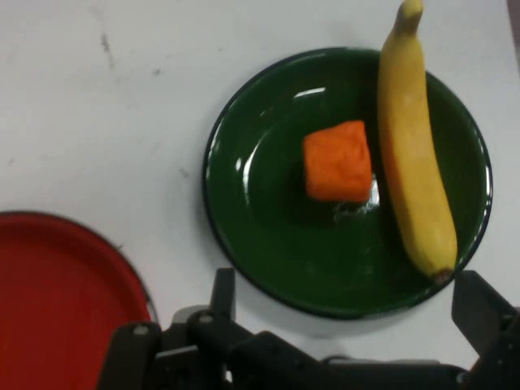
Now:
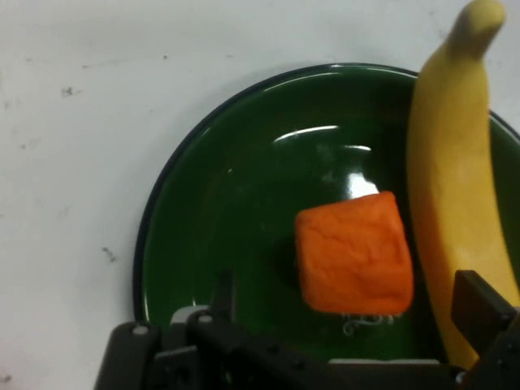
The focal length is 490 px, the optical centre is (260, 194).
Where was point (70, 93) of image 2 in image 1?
[158, 74]
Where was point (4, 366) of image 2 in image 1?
[119, 236]
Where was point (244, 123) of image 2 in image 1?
[270, 87]
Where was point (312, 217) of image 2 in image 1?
[311, 136]
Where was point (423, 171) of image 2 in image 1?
[384, 111]
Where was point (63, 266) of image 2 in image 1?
[155, 178]
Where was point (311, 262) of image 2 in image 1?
[310, 160]
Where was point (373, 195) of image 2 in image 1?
[348, 121]
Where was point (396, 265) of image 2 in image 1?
[361, 159]
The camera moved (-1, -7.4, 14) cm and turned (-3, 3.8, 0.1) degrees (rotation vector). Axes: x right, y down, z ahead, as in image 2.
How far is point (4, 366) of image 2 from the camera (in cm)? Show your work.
In image 1: (119, 236)
Lens distortion: small
Corrected for the turn = (119, 236) rotated by (3, -3.8, -0.1) degrees = (84, 211)
Shift in y = 211 - 366 = -155 px
Pixels from centre = 211 - 194 = 17 px
Depth = (focal length * move down - pixels from centre * move ahead) / shift = (490 * (-7.4) - 17 * 14) / (-155) = (-3626 - 238) / (-155) = -3864 / (-155) = 24.9 cm
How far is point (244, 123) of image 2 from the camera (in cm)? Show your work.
In image 1: (270, 87)
Lens distortion: small
Corrected for the turn = (270, 87) rotated by (3, -3.8, -0.1) degrees = (237, 60)
Shift in y = 60 - 123 = -63 px
Pixels from centre = 60 - 194 = -134 px
Depth = (focal length * move down - pixels from centre * move ahead) / shift = (490 * (-7.4) - (-134) * 14) / (-63) = (-3626 - (-1876)) / (-63) = -1750 / (-63) = 27.8 cm
